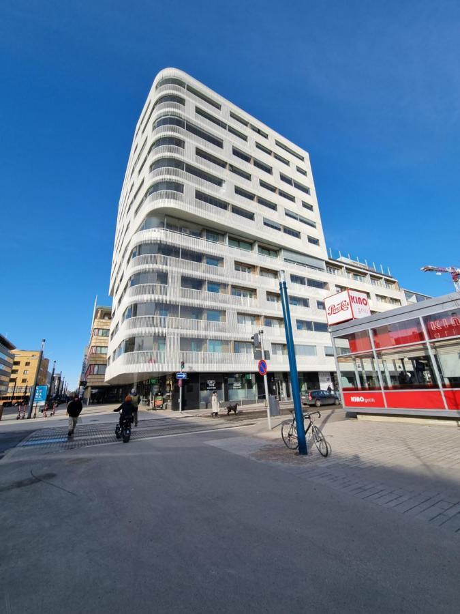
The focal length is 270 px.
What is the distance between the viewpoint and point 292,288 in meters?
34.8

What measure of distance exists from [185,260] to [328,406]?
18731 mm

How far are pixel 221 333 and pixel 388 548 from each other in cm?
2458

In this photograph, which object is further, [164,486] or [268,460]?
[268,460]

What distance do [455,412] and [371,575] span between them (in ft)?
32.0

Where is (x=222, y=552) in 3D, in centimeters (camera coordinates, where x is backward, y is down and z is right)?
(-302, 271, -8)

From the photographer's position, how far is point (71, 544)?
3.32 m

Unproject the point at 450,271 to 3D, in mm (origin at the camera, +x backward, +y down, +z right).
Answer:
(-68312, -8951, 55241)

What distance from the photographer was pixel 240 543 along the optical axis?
3184mm

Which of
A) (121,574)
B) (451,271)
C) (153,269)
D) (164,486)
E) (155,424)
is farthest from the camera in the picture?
(451,271)

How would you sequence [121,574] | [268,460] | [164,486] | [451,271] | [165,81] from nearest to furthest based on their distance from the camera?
[121,574] < [164,486] < [268,460] < [165,81] < [451,271]

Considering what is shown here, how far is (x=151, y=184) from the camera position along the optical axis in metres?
27.7

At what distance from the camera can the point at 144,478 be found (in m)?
5.82

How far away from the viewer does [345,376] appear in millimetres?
13922

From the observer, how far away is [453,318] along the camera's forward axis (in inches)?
396

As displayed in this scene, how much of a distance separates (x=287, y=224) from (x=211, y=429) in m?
31.4

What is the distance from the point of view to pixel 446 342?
33.8ft

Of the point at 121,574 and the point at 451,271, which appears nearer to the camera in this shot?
the point at 121,574

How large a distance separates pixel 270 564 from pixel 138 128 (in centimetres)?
4813

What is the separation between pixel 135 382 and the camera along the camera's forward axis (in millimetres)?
36031

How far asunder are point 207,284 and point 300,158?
31.9 meters

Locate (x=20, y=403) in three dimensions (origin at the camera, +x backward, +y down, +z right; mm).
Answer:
(-31766, 11218, -24340)

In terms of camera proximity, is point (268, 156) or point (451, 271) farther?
point (451, 271)
